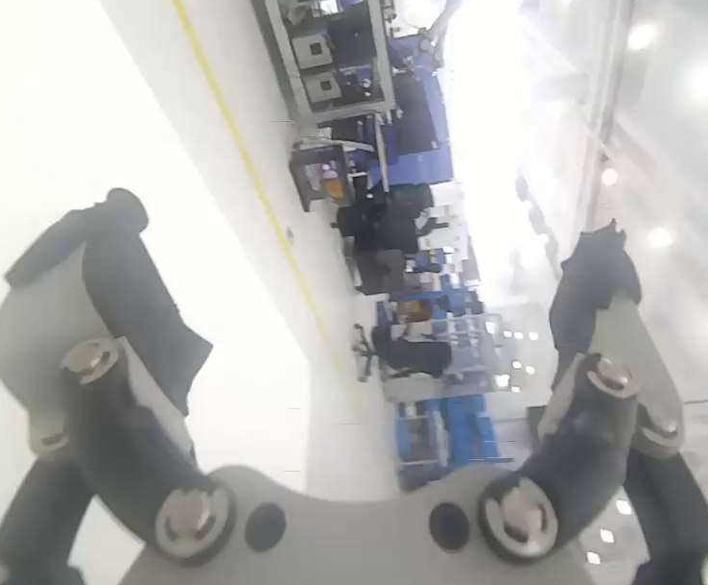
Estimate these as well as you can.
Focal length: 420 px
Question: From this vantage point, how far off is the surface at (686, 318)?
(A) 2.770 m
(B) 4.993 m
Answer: B

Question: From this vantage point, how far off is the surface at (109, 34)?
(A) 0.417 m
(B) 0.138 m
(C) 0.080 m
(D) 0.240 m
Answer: A

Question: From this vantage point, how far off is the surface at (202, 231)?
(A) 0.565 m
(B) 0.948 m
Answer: A

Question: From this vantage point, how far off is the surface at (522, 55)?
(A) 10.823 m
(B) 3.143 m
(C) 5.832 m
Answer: C

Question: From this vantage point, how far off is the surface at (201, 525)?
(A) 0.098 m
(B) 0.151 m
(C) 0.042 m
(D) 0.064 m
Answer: D

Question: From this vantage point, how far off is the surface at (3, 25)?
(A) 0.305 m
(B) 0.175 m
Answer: A

